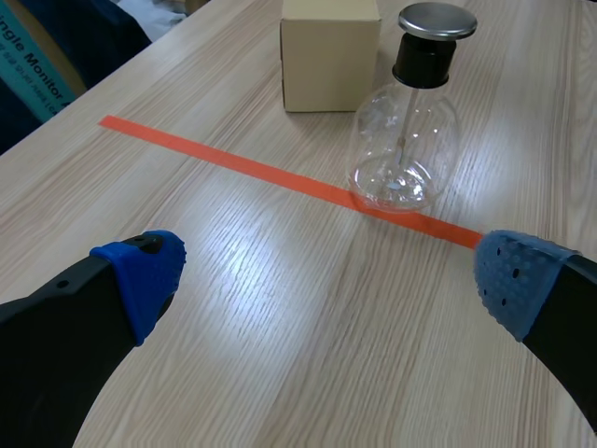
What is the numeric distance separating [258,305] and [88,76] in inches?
17.41

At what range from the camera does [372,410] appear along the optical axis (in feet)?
0.780

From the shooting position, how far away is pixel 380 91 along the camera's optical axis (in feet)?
0.948

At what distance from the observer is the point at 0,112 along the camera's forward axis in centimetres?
43.5

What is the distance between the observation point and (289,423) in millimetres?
235

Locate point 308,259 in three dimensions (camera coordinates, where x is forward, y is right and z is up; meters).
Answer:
(0.305, 0.005, -0.023)

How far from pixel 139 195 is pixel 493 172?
1.131 feet

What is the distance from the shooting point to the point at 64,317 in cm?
6.9

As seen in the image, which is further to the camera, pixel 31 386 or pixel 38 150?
pixel 38 150

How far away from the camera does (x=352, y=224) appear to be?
325mm

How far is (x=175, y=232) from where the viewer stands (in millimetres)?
323

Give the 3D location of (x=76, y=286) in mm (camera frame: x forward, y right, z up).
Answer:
(73, -45, -11)

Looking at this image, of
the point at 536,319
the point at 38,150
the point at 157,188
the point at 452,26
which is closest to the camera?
the point at 536,319

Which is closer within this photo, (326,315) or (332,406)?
(332,406)

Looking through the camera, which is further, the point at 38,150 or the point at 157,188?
the point at 38,150

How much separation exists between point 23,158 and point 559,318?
1.551 feet

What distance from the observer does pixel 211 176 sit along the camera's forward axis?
36.1cm

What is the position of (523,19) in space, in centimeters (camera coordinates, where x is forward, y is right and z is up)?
(53.2, 32.5, 31.3)

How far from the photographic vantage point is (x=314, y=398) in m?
0.243

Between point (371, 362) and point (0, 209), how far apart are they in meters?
0.363

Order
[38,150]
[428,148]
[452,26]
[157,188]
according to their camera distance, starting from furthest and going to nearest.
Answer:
[38,150] → [157,188] → [428,148] → [452,26]

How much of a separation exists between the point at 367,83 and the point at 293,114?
87 mm

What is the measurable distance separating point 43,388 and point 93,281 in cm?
2.1
